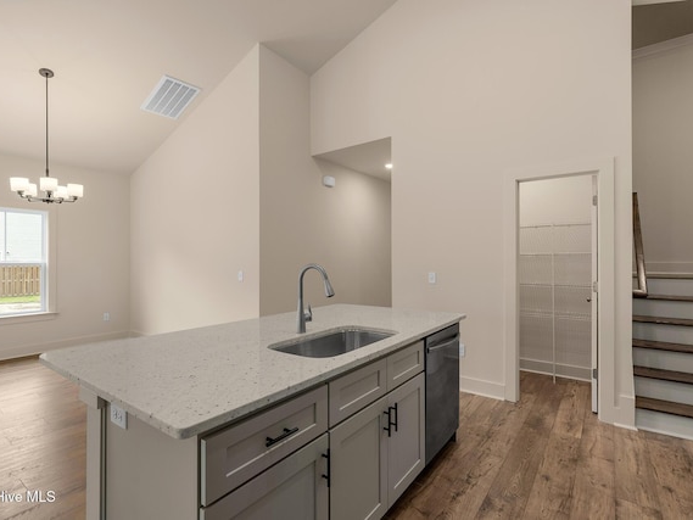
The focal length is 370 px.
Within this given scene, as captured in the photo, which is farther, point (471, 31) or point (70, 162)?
point (70, 162)

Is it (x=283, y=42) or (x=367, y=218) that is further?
(x=367, y=218)

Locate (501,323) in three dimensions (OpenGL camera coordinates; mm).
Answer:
(1412, -580, -3446)

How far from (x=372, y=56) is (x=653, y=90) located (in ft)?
11.0

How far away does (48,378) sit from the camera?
13.1 ft

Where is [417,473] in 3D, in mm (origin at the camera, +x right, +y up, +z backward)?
(380, -1156, -2025)

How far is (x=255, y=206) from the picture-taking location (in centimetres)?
399

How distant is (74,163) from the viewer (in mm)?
5227

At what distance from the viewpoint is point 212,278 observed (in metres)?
4.53

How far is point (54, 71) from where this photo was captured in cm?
356

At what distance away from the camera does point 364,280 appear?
219 inches

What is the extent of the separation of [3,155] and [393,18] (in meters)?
5.16

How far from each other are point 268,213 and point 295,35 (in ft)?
6.29

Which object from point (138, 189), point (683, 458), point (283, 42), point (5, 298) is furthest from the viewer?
point (138, 189)

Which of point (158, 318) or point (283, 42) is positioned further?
point (158, 318)

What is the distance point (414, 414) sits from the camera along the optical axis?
2.00 m

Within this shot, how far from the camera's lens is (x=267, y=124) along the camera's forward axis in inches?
159

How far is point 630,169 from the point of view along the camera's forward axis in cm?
292

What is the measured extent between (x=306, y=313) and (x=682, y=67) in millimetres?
5241

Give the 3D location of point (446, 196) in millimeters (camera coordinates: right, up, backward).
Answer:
(986, 629, -3718)

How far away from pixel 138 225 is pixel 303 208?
3.09 m

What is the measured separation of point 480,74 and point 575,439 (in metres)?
3.17

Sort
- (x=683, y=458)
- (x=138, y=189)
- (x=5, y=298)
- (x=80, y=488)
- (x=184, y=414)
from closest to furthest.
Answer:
(x=184, y=414) → (x=80, y=488) → (x=683, y=458) → (x=5, y=298) → (x=138, y=189)
